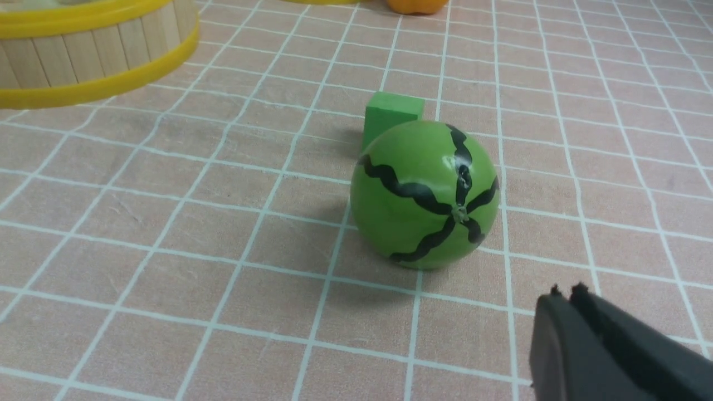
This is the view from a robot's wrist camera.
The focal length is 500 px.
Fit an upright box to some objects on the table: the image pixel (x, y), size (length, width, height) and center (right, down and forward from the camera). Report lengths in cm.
1. green toy watermelon: [425, 195]; [7.0, 4.4, 7.8]; [3.2, 0.7, 25.9] cm

